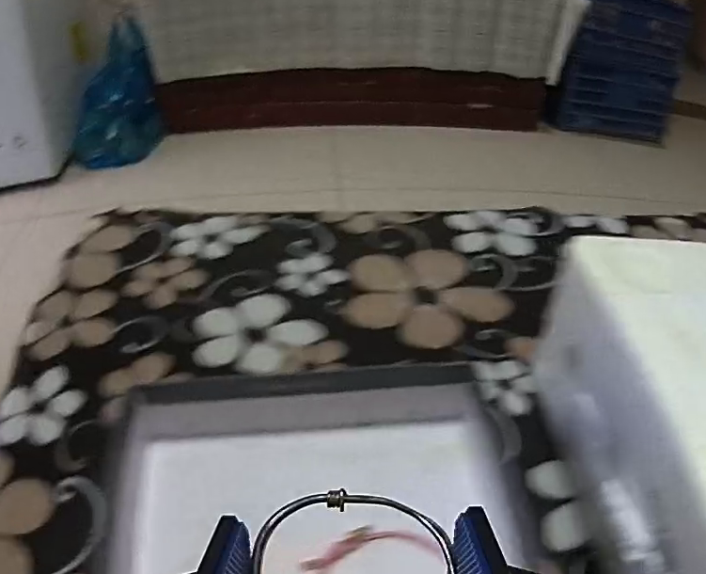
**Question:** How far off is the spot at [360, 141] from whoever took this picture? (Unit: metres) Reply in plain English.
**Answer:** The camera is 1.562 m from the spot at [360, 141].

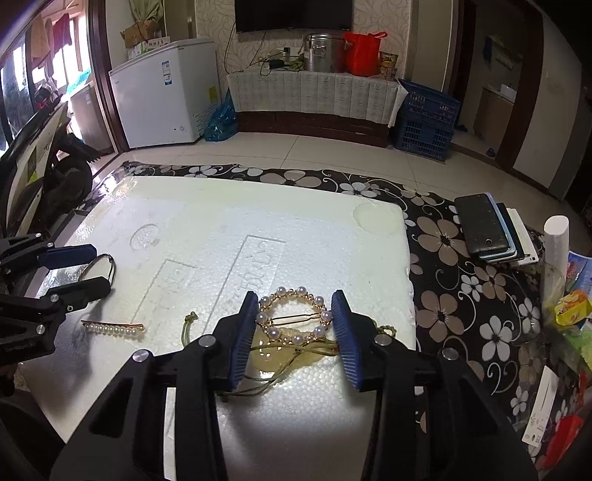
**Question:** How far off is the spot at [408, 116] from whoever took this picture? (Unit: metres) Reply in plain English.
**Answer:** The camera is 1.205 m from the spot at [408, 116].

